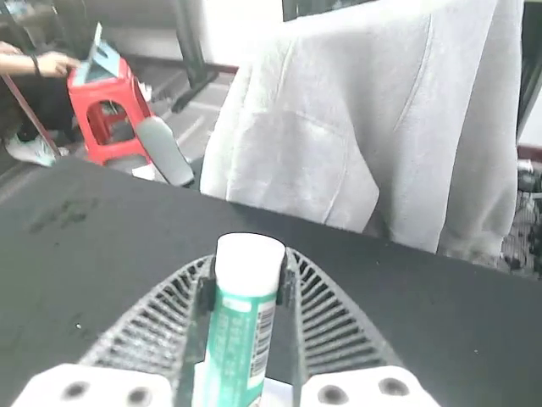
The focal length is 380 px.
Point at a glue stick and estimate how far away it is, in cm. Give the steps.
Pixel: (249, 259)
Edges: (211, 318), (271, 324)
Apparent size = sqrt((271 - 211)^2 + (324 - 318)^2) = 60 px
Real size ≈ 2.1 cm
Depth = focal length * real size / apparent size = 380 * 2.1 / 60 = 13.3 cm
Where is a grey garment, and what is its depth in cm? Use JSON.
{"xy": [384, 97], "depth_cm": 53.0}
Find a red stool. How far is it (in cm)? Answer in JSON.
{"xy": [121, 89], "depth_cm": 186.7}
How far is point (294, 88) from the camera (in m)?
0.447
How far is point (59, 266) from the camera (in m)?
0.547
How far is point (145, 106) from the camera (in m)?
2.104
